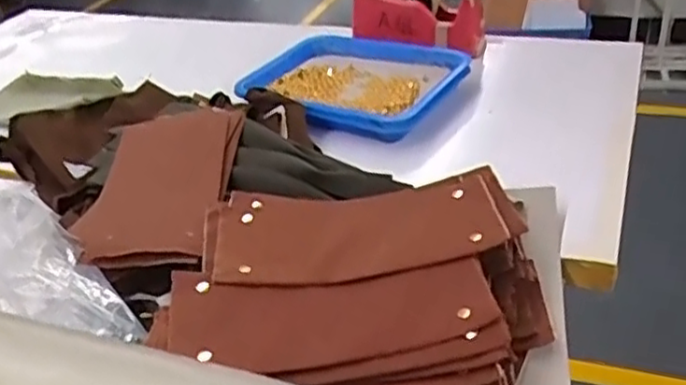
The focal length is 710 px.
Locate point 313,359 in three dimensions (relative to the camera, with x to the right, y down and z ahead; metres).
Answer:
(-0.022, 0.124, 0.528)

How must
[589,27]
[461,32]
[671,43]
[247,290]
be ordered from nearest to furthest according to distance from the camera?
[247,290] → [461,32] → [589,27] → [671,43]

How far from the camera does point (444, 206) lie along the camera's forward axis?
24.95 inches

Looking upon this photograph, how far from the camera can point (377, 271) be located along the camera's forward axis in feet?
1.953

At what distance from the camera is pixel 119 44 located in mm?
1312

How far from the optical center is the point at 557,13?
2582mm

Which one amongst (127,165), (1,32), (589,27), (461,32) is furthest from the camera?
(589,27)

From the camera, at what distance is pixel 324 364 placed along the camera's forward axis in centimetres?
52.8

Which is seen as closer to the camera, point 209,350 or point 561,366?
point 209,350

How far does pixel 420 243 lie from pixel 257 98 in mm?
365

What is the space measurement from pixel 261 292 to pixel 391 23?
1.974ft

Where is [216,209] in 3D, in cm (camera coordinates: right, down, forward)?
(-11.8, 1.6, 66.6)

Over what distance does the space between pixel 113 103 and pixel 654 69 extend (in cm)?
219.8

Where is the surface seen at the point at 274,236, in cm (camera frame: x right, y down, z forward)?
(-6.1, 3.9, 62.8)

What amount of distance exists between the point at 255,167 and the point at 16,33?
793mm

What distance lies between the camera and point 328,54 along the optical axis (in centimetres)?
105.2

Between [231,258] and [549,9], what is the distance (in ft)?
7.253

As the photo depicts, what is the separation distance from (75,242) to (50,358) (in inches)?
20.68

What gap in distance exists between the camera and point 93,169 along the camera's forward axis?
31.08 inches

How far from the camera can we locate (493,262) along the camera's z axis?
592 millimetres

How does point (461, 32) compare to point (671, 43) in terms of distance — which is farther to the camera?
point (671, 43)

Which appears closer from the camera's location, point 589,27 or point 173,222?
point 173,222

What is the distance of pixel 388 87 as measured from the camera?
3.139 ft
